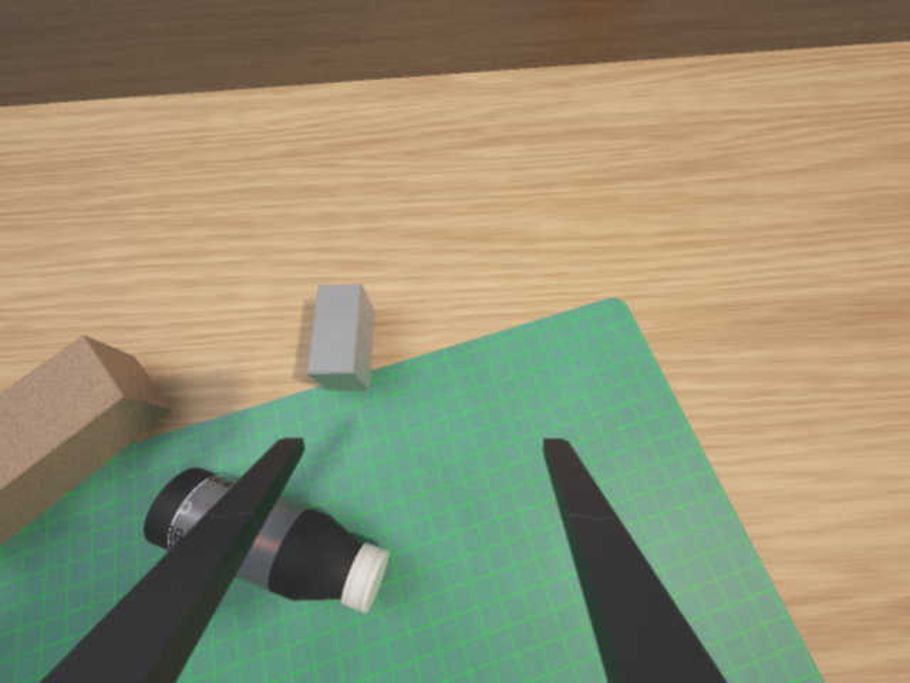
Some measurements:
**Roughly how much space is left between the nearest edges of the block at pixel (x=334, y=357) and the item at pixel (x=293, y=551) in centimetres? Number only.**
6.8

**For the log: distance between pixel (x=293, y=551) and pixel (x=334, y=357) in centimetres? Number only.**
10.3

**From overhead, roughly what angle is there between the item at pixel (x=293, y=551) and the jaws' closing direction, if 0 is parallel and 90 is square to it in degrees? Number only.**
17

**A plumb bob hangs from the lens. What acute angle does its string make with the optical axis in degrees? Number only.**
21

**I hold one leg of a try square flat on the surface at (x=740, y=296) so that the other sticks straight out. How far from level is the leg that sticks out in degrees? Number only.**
90

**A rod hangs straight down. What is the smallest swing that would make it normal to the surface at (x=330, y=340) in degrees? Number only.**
0

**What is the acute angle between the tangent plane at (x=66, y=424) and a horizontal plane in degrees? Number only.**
0

